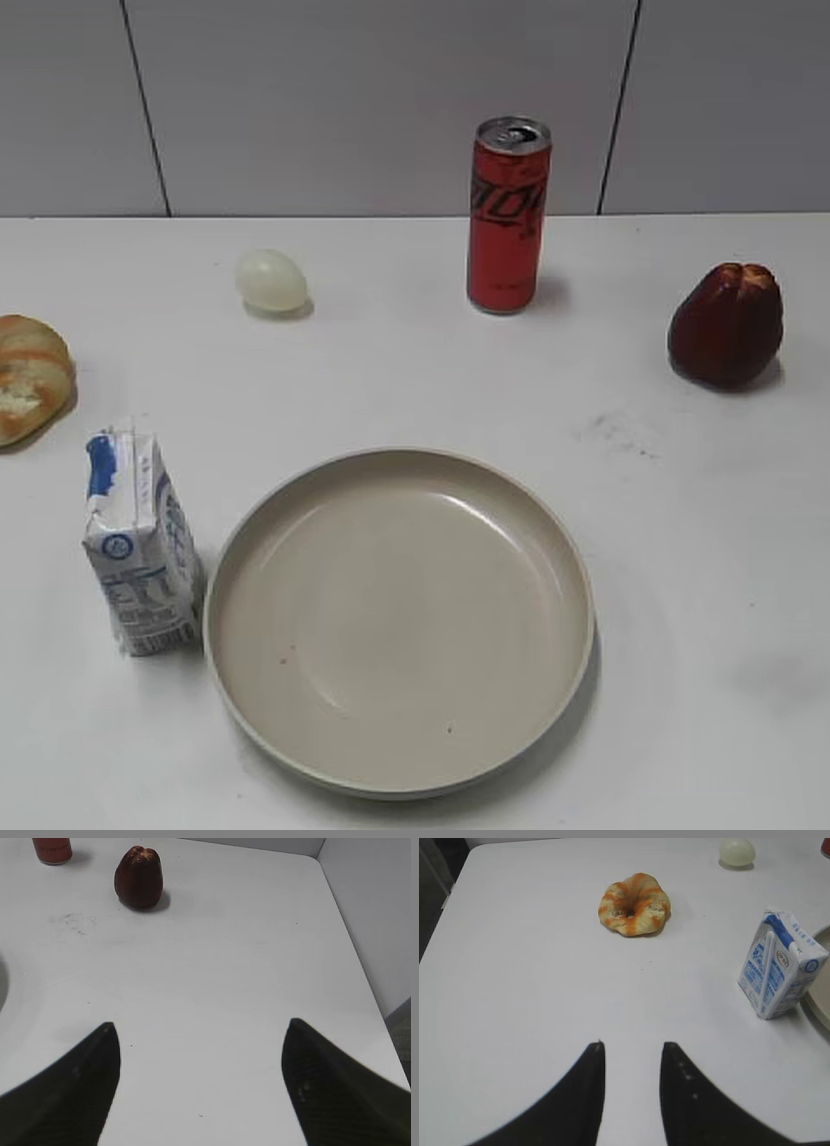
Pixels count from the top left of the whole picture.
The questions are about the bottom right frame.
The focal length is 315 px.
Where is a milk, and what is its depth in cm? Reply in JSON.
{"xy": [780, 964], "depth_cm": 29.3}
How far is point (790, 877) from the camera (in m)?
0.515
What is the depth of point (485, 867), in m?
0.556
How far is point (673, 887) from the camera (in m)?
0.506
